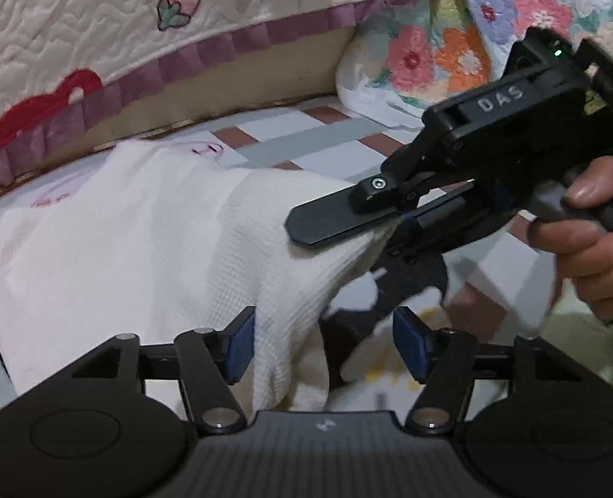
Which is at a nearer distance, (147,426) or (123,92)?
(147,426)

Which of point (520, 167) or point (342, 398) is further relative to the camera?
point (342, 398)

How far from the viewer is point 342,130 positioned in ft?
1.858

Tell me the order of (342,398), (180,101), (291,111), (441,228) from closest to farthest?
(441,228) < (342,398) < (180,101) < (291,111)

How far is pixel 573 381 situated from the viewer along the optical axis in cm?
6.6

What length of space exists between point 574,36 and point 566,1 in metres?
0.082

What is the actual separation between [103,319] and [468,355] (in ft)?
0.782

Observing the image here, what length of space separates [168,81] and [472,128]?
46.9 centimetres

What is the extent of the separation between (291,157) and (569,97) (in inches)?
15.56

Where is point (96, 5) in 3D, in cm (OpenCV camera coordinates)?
(-26.3, -29.2, 30.7)

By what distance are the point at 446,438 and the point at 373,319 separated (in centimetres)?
23.6

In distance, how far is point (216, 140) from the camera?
48.3 cm

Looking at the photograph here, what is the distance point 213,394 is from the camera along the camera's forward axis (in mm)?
71

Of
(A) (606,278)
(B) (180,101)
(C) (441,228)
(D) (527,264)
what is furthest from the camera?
(B) (180,101)

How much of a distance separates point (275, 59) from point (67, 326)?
518 mm

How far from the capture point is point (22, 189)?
13.71 inches

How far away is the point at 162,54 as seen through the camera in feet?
1.353

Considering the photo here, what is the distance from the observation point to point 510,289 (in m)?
0.340

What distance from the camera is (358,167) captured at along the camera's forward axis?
0.478 meters

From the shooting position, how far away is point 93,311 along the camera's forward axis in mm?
230

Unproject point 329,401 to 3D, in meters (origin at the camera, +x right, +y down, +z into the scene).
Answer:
(0.015, 0.105, 0.231)

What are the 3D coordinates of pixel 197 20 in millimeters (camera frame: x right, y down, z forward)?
(-158, -319, 415)

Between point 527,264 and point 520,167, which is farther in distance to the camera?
point 527,264
